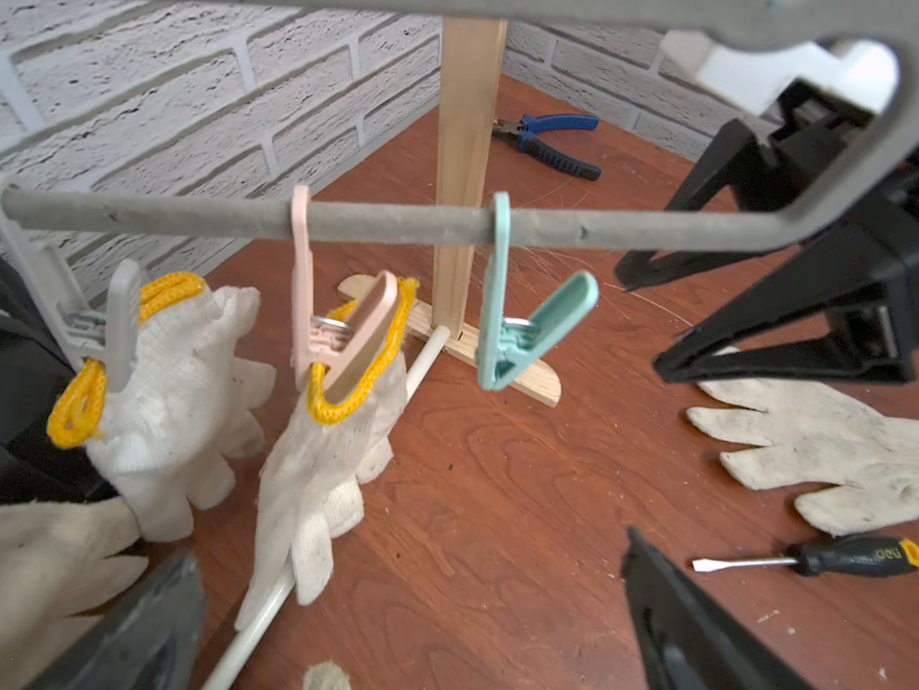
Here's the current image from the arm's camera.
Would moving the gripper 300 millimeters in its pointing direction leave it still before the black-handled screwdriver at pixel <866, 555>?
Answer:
no
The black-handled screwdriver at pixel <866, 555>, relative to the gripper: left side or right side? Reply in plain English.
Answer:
To reach the black-handled screwdriver at pixel <866, 555>, the hand has to go right.
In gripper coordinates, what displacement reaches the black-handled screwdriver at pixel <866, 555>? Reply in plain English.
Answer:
The fingertips will meet the black-handled screwdriver at pixel <866, 555> after a gripper-frame move of 318 millimeters to the right, 205 millimeters down and 150 millimeters forward.
